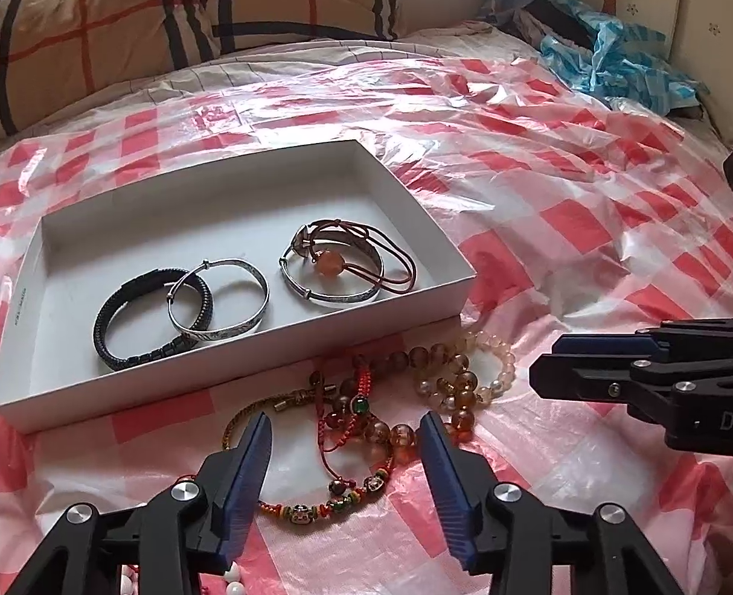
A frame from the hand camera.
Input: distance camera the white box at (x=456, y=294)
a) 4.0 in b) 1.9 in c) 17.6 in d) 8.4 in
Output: d
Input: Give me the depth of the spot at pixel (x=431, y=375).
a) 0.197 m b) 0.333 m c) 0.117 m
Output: a
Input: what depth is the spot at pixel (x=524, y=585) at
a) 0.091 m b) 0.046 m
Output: b
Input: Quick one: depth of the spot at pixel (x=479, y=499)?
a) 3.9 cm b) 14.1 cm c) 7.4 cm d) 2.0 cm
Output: c
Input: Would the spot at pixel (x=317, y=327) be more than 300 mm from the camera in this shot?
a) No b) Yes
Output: a
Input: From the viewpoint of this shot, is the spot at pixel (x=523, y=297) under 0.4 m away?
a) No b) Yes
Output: b
